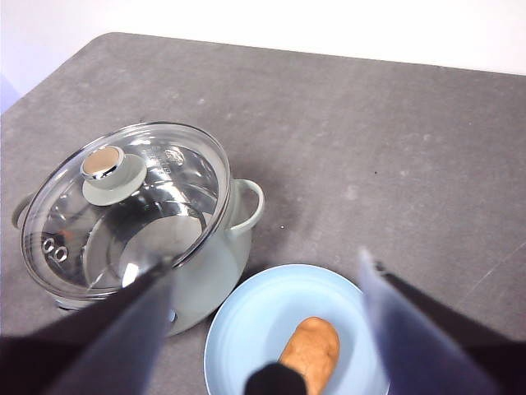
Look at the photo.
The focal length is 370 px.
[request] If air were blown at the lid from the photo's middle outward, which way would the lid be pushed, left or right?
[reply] Left.
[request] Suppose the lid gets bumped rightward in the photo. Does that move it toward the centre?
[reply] Yes.
